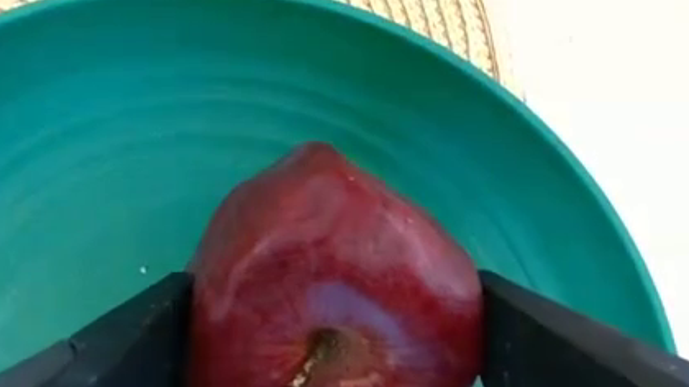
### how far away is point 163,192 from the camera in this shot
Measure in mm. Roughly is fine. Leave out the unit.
147

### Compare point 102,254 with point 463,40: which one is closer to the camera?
point 102,254

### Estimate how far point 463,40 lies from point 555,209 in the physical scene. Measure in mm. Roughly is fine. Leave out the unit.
57

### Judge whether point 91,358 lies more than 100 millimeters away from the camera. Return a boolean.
False

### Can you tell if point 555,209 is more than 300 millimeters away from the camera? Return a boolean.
False

